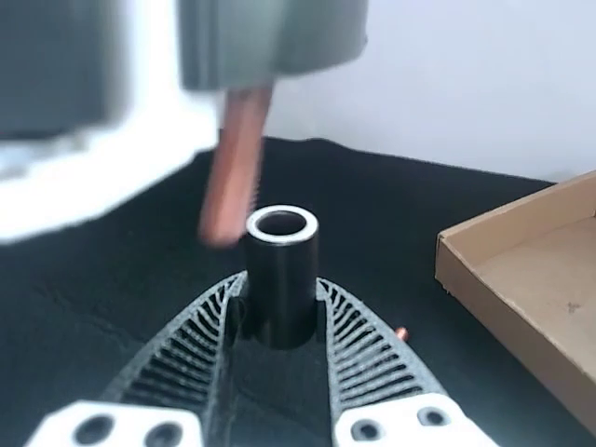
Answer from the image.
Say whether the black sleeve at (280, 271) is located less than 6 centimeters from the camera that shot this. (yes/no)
No.
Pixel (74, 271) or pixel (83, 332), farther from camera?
Pixel (74, 271).
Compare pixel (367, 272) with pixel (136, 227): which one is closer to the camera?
Pixel (367, 272).
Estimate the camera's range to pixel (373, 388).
~8.7 centimeters.
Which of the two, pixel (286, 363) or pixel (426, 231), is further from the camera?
Pixel (426, 231).
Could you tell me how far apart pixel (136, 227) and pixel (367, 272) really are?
~24.7 centimeters.
